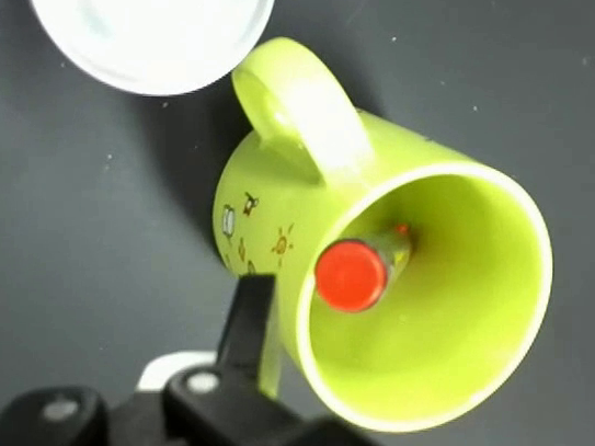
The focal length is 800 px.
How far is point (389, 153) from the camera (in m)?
0.233
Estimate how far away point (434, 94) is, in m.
0.326
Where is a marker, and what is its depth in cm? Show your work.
Pixel: (361, 262)
Endpoints: (357, 237), (374, 304)
Span in pixels = √((374 - 357)² + (304 - 237)²) = 69 px
True span ≈ 1.7 cm
Depth = focal length · true span / span in pixels = 800 · 1.7 / 69 = 19.7 cm
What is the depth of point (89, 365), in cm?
30.0
